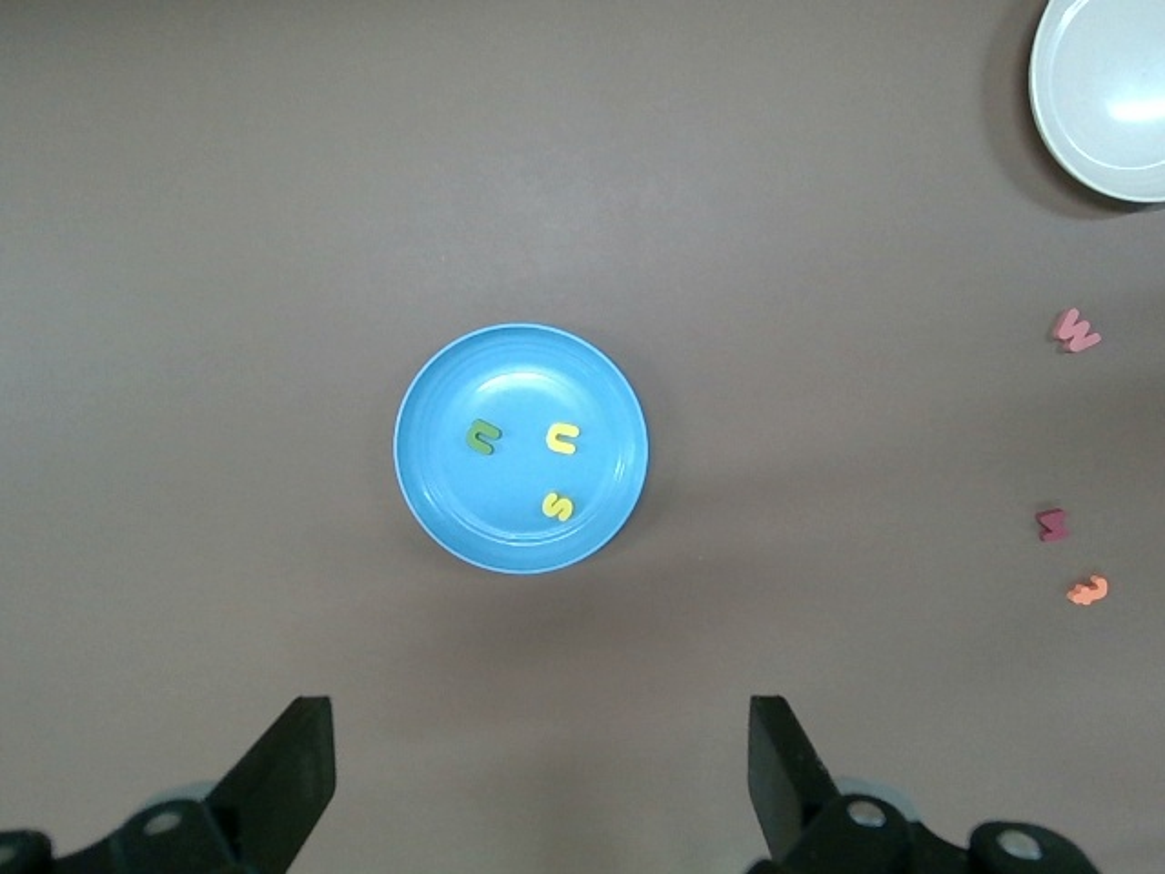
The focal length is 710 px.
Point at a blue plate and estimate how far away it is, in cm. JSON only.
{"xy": [519, 423], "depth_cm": 56.6}
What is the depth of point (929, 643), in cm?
60.2
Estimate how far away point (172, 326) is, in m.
0.558
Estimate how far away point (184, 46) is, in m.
0.528
